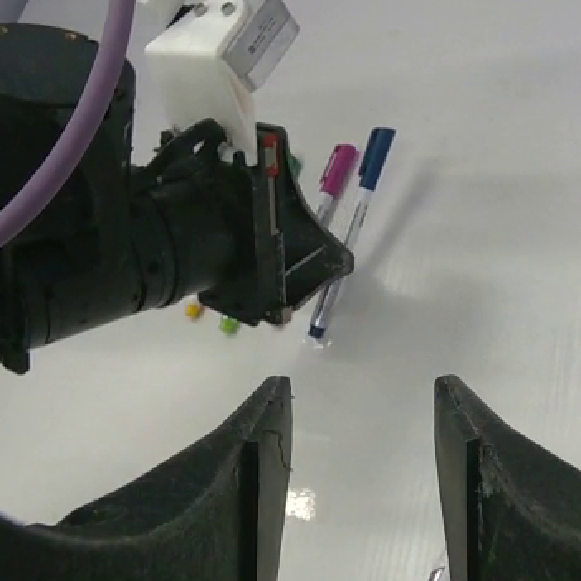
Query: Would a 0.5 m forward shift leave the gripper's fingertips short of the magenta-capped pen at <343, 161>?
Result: Nope.
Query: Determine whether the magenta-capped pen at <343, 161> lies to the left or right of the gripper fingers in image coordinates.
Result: Left.
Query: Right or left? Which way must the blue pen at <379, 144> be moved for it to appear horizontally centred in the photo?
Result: Left.
